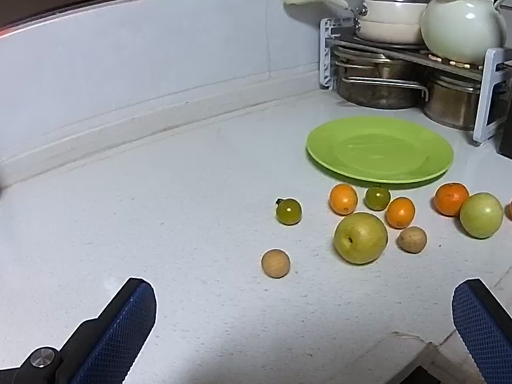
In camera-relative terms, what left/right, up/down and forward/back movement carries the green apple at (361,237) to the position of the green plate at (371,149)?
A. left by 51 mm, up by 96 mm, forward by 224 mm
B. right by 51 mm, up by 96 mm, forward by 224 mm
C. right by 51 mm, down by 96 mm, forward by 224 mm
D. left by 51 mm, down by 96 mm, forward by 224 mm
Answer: B
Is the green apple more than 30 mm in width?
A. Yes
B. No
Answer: A
